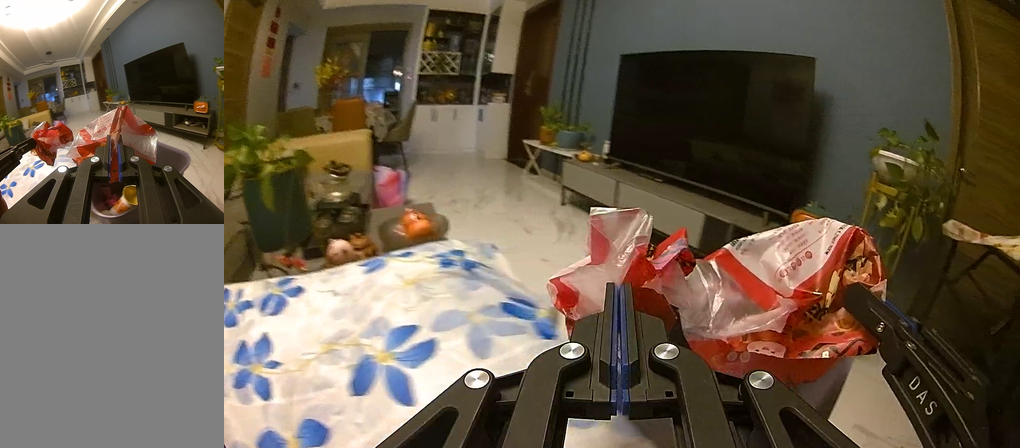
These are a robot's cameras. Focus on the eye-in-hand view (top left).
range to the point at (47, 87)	4288 mm.
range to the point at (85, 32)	2501 mm.
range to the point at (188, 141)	1076 mm.
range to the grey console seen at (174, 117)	1185 mm.
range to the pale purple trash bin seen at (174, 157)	217 mm.
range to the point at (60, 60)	4250 mm.
